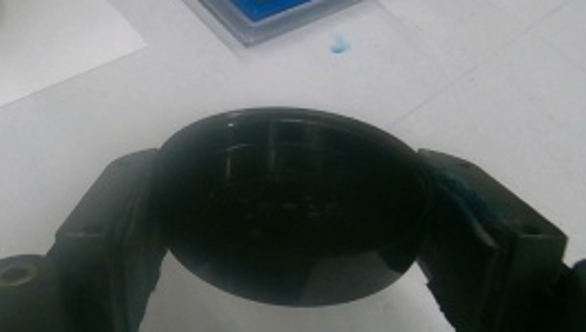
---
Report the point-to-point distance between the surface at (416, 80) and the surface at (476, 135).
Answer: The Euclidean distance from the surface at (416, 80) to the surface at (476, 135) measures 0.037 m.
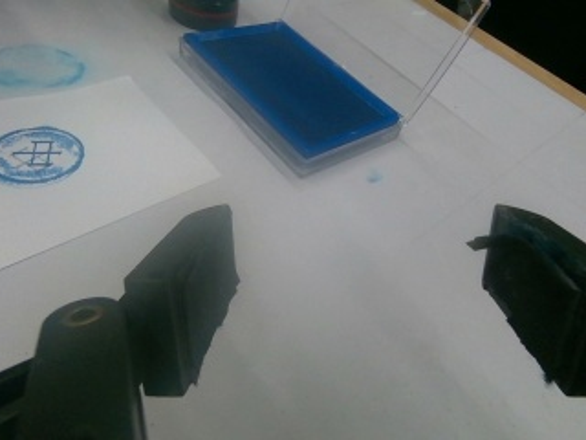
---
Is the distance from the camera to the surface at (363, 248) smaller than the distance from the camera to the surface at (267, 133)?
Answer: yes
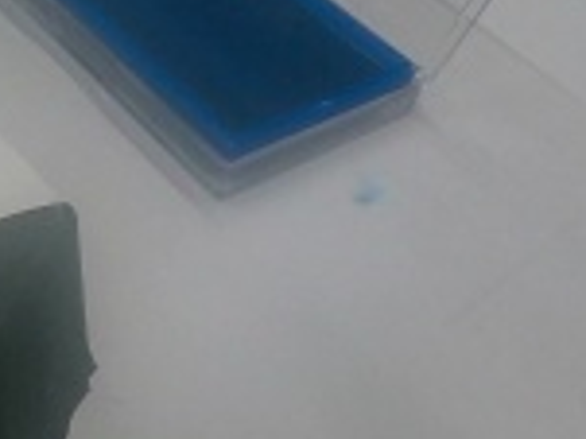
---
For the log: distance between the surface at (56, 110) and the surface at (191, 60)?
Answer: The direct distance between the surface at (56, 110) and the surface at (191, 60) works out to 0.042 m.
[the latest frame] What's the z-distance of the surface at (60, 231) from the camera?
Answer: The scene depth at the surface at (60, 231) is 0.092 m.
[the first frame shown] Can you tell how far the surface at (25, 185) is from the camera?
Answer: Seen from the camera, the surface at (25, 185) lies at a depth of 0.149 m.
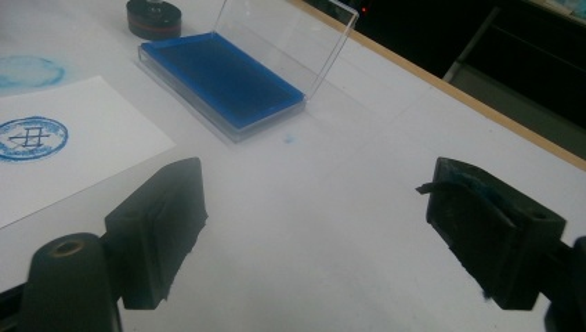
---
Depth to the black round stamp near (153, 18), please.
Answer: Looking through the camera, the black round stamp near (153, 18) is about 0.294 m away.
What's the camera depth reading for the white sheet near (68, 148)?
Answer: The depth of the white sheet near (68, 148) is 0.191 m.
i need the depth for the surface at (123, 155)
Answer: From the lens, the surface at (123, 155) is about 0.198 m away.
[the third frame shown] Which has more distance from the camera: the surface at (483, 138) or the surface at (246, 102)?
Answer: Comparing the surface at (246, 102) with the surface at (483, 138), the object at greater depth is the surface at (483, 138).
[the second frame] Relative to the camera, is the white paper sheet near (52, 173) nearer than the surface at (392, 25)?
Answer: yes
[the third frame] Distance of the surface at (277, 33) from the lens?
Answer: Relative to the camera, the surface at (277, 33) sits at a depth of 0.275 m.
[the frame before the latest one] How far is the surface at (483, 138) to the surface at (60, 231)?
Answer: The estimated distance from the surface at (60, 231) to the surface at (483, 138) is 0.219 m.
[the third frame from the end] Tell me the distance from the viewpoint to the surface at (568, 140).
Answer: The surface at (568, 140) sits 0.314 m from the camera.
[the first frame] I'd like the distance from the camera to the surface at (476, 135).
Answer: The estimated depth of the surface at (476, 135) from the camera is 0.223 m.
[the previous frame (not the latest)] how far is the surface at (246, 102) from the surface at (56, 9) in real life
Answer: Straight-line distance, the surface at (56, 9) to the surface at (246, 102): 0.069 m.
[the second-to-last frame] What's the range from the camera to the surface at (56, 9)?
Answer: The scene depth at the surface at (56, 9) is 0.263 m.
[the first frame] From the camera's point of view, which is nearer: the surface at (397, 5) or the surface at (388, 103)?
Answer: Between the surface at (397, 5) and the surface at (388, 103), the one closer to the camera is the surface at (388, 103).
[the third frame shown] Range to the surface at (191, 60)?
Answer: The surface at (191, 60) lies at roughly 0.254 m from the camera.
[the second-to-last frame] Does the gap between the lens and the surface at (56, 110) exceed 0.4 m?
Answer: no
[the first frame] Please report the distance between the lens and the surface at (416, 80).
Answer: The surface at (416, 80) sits 0.234 m from the camera.
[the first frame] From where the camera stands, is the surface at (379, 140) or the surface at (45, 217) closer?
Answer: The nearer to the camera, of the surface at (379, 140) and the surface at (45, 217), is the surface at (379, 140).
